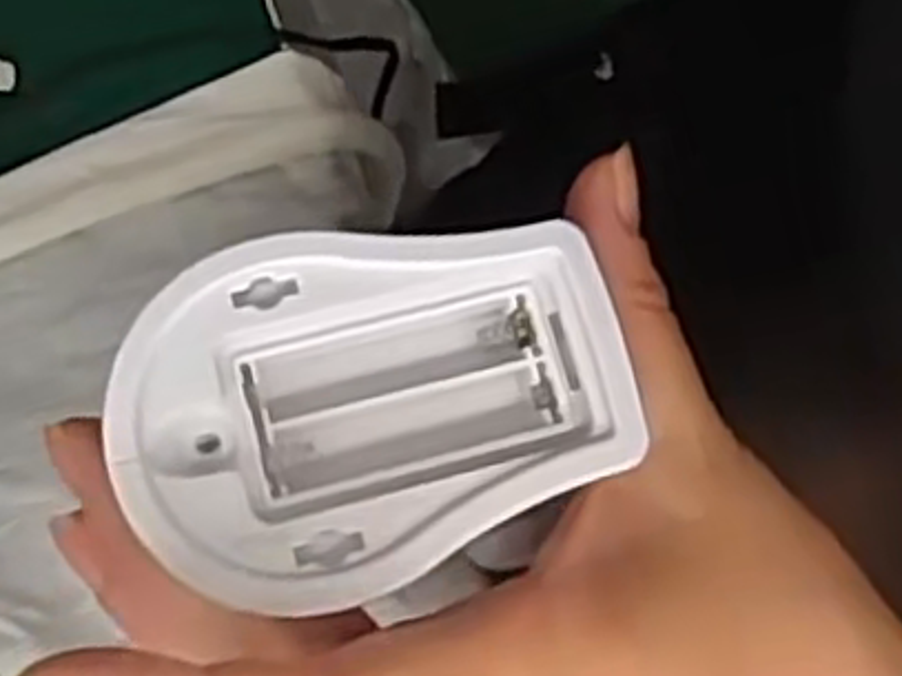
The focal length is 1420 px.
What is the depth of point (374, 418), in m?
0.235
